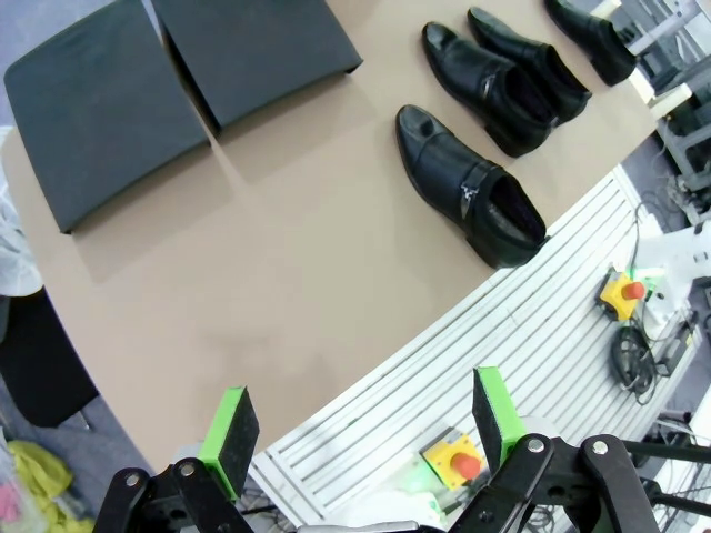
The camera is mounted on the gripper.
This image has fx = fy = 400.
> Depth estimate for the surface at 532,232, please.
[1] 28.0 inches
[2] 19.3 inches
[2] 19.3 inches
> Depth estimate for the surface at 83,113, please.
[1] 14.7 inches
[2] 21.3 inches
[1] 14.7 inches
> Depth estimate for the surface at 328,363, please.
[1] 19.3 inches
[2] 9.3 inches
[1] 19.3 inches
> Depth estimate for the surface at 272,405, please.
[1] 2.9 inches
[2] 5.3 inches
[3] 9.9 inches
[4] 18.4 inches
[4] 18.4 inches
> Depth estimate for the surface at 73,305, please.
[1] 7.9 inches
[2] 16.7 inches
[2] 16.7 inches
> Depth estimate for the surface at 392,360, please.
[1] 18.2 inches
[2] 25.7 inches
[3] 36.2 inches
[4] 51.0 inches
[2] 25.7 inches
